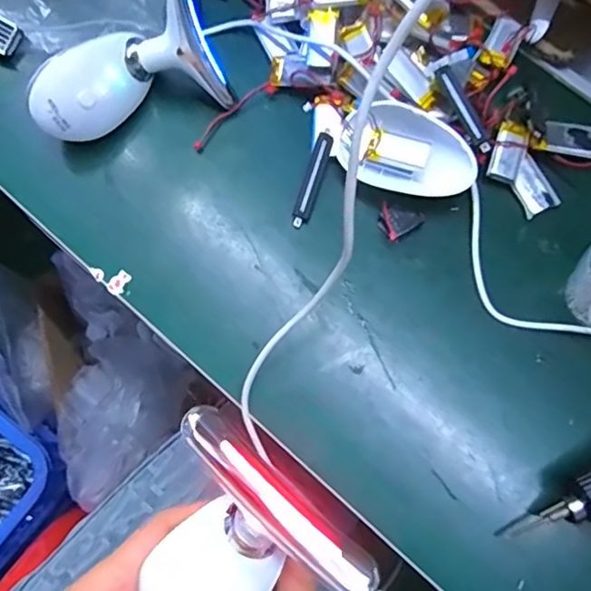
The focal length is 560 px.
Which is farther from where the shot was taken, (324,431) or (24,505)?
(24,505)

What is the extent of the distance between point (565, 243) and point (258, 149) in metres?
0.203

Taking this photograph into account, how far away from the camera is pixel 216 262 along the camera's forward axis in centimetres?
34.7

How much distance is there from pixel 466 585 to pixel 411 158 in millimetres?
244

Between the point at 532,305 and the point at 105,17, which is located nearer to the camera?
the point at 532,305

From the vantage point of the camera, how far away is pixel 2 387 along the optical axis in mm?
753

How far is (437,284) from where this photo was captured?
13.43 inches

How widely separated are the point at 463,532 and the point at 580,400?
0.339 feet

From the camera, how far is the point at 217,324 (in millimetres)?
331

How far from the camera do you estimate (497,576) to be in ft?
1.004

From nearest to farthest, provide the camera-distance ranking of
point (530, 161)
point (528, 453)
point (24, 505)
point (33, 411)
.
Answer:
point (528, 453), point (530, 161), point (24, 505), point (33, 411)

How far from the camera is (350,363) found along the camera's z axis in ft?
1.091

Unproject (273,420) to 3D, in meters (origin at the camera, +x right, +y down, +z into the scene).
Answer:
(-0.013, 0.073, 0.326)

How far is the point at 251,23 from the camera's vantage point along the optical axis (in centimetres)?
37.1

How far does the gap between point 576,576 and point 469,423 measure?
0.097 meters

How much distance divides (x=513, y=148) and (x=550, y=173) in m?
0.031

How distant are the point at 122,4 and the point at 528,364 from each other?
13.94 inches

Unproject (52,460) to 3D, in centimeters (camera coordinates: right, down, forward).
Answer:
(-31.1, 21.0, 71.3)

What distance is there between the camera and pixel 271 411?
328 millimetres

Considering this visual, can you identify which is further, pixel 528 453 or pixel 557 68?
pixel 557 68

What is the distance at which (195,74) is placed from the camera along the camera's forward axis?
1.121ft

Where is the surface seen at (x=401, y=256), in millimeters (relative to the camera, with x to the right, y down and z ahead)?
(65, -24, 345)

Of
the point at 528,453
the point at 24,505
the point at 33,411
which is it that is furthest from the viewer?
the point at 33,411
